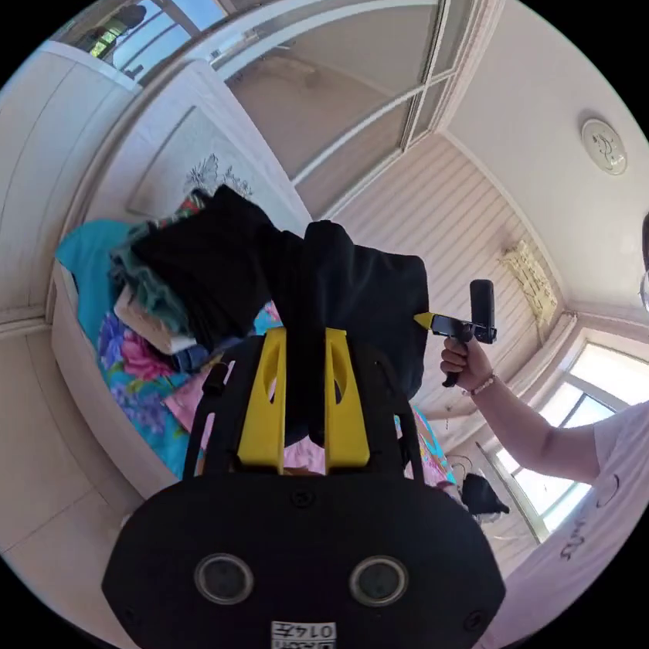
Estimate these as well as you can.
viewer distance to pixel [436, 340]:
2.2m
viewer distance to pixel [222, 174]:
0.6m
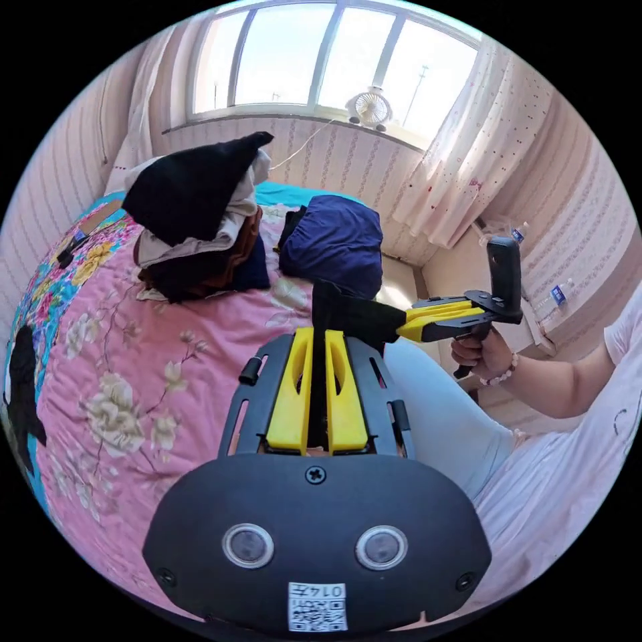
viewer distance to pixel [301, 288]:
0.4m
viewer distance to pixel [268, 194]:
0.7m
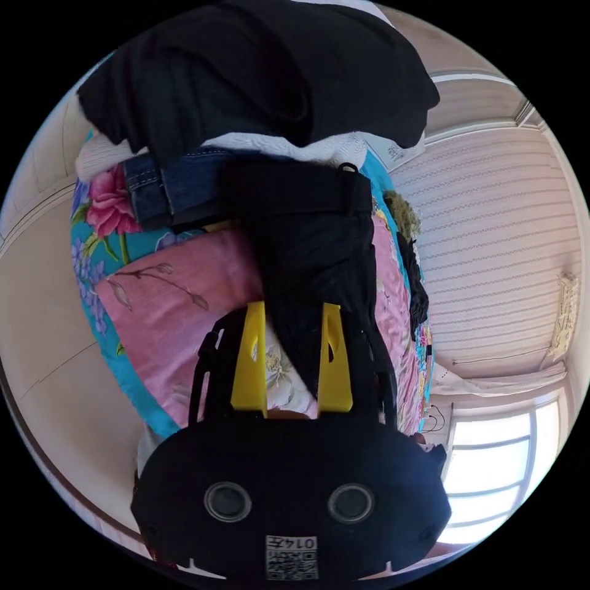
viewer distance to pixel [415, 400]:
0.7m
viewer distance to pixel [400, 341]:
0.5m
